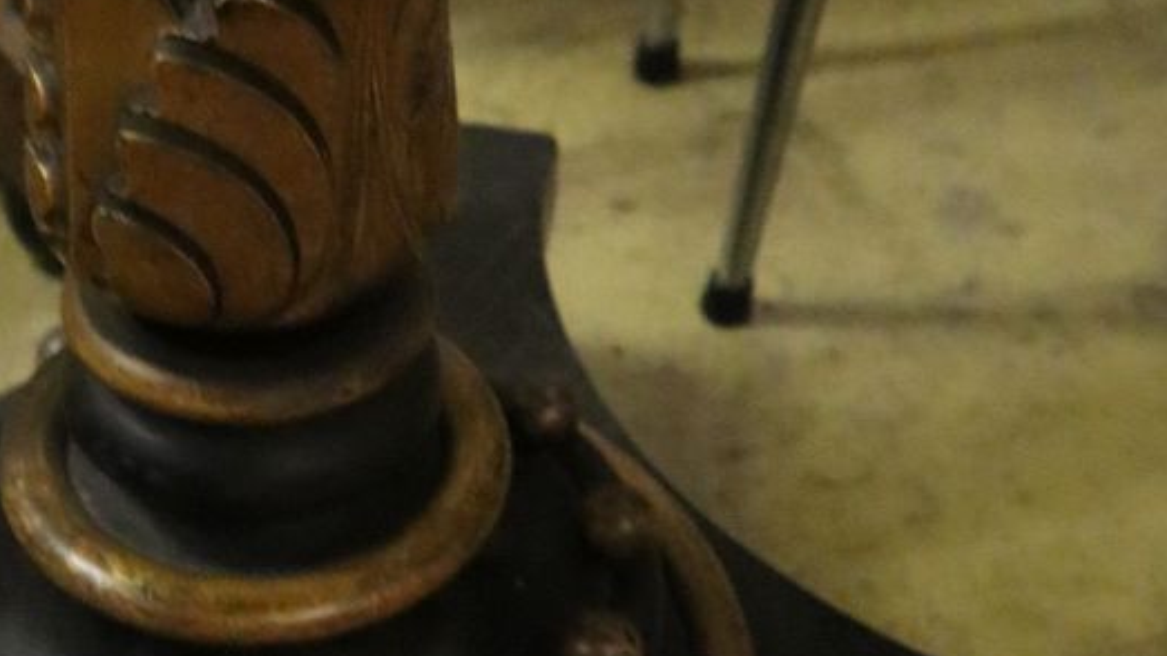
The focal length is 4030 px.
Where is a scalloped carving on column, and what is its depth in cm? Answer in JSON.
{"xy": [242, 112], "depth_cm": 86.5}
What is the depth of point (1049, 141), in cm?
129.0
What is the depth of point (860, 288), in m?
1.229
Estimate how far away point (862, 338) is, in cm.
120.7
